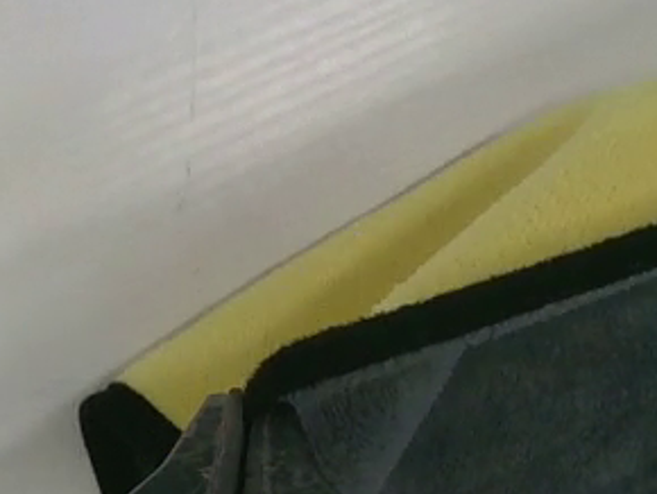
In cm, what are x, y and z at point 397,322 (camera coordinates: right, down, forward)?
(1.2, 1.3, 15.5)

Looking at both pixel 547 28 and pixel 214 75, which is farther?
pixel 547 28

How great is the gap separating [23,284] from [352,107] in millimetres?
94

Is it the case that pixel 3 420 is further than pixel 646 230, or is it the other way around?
pixel 3 420

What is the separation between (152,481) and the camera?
101 mm

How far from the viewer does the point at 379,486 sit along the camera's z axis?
0.761 ft

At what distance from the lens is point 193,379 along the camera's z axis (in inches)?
7.87

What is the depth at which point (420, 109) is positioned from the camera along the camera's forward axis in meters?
0.241

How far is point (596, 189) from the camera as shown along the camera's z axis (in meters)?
0.206

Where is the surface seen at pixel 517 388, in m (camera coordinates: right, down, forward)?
(0.052, 0.040, 0.246)

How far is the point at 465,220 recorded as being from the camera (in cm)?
21.7

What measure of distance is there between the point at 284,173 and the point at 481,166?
53mm

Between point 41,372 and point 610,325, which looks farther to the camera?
point 610,325

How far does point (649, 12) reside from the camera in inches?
10.49

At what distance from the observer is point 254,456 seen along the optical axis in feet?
0.363

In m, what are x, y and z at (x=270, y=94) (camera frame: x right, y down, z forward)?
(-0.015, -0.038, 0.227)

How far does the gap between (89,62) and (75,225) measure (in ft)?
0.128

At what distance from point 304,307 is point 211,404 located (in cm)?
7.0

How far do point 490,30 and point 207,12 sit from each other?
0.258 ft

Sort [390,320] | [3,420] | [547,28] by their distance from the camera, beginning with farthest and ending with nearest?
[547,28] > [3,420] > [390,320]

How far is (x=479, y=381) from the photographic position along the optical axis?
9.52 inches

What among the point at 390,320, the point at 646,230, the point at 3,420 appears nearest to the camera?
the point at 390,320

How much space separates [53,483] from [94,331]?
0.038 m
